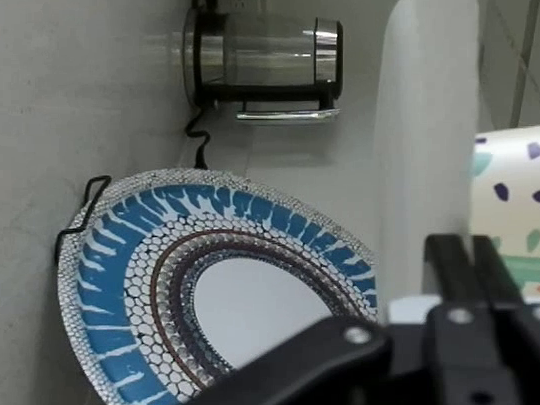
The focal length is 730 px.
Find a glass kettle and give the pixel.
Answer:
[270,59]

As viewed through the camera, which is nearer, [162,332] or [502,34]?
[162,332]

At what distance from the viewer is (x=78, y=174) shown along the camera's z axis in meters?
0.70

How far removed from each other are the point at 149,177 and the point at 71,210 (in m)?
0.12

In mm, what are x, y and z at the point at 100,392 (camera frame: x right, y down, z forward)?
(-129, 145, 573)

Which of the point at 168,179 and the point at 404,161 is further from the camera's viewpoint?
the point at 168,179

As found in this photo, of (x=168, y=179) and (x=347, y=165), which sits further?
(x=347, y=165)

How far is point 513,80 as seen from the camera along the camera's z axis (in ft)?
3.62

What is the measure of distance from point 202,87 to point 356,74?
1.269ft

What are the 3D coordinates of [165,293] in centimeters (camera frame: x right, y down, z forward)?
(-9.6, 8.5, 69.2)

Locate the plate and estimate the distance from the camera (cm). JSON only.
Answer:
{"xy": [255, 308], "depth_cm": 73.7}

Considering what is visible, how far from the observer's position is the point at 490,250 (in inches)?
6.06

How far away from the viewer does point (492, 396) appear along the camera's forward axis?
9.5cm

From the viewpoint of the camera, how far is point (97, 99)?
0.75 meters

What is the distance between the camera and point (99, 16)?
0.75 metres

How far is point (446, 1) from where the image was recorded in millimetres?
179

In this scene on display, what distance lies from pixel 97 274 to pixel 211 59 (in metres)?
0.56

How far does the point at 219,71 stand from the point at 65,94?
50.9 cm

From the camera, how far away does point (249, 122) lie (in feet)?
3.77
